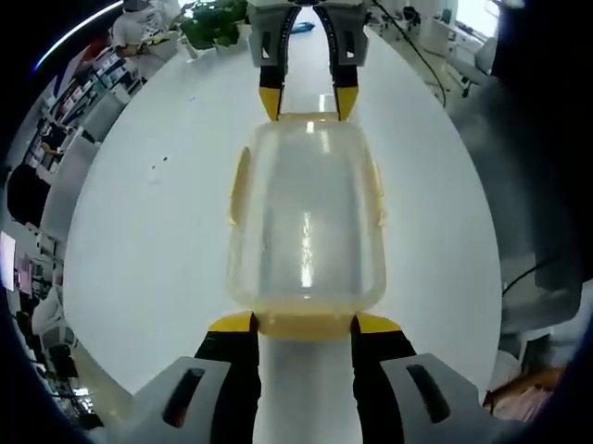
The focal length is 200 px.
the container at pixel (306, 227) camera range: 20.2 cm
depth reading for the spot at pixel (366, 200): 21.0 cm
camera depth of the spot at pixel (185, 345): 19.3 cm
